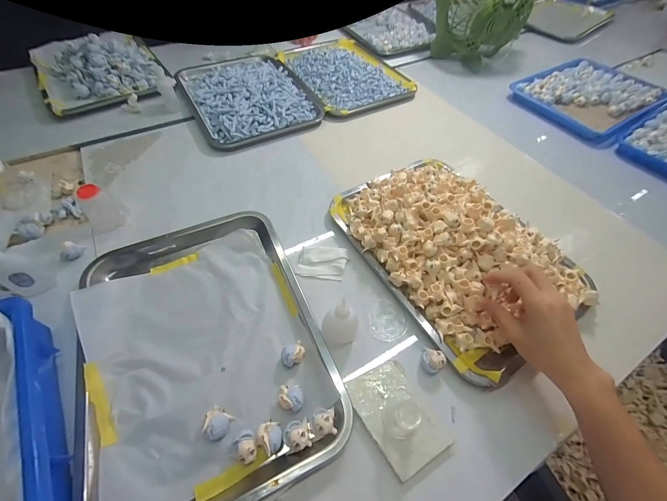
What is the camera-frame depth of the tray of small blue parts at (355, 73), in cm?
75.7
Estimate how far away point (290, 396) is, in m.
0.30
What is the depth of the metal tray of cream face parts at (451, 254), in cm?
42.0
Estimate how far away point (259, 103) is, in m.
0.66
